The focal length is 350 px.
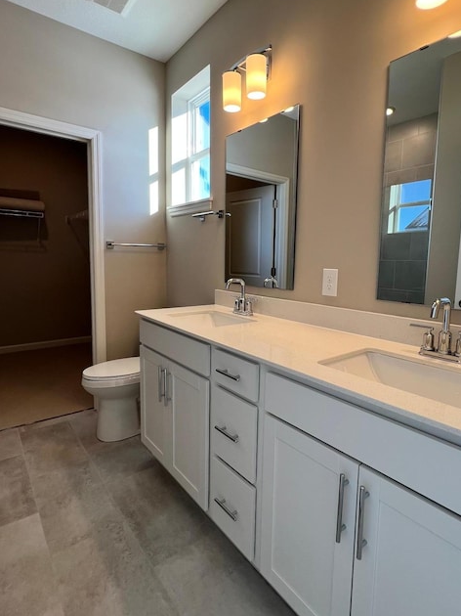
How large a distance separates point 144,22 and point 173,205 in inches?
45.6

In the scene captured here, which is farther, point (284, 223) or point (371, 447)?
point (284, 223)

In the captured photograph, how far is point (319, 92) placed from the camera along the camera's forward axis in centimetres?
150

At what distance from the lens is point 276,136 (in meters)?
1.73

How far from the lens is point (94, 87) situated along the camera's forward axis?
7.98 feet

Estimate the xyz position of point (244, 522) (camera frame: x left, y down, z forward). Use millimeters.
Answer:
(-53, 754, 1249)

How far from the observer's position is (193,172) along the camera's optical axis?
8.58ft

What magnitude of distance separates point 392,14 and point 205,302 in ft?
5.73

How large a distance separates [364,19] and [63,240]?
161 inches

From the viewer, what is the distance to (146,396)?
6.40 feet

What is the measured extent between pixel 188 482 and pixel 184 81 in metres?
2.56

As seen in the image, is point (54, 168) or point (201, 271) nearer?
point (201, 271)

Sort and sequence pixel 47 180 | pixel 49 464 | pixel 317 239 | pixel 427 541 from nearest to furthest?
1. pixel 427 541
2. pixel 317 239
3. pixel 49 464
4. pixel 47 180

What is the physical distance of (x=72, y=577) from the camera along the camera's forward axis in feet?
4.43

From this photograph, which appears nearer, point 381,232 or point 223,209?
point 381,232

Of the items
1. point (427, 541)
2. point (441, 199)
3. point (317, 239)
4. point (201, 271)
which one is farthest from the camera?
point (201, 271)

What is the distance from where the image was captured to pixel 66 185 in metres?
4.36

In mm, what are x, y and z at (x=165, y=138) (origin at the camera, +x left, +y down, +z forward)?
(512, -1357, 2771)

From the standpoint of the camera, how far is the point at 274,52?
171 centimetres

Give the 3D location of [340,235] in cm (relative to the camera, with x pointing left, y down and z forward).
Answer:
(-47, -32, 146)

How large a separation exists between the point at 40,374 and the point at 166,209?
2093 mm

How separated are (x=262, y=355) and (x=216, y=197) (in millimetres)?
1414

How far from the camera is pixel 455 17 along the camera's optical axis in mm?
1053
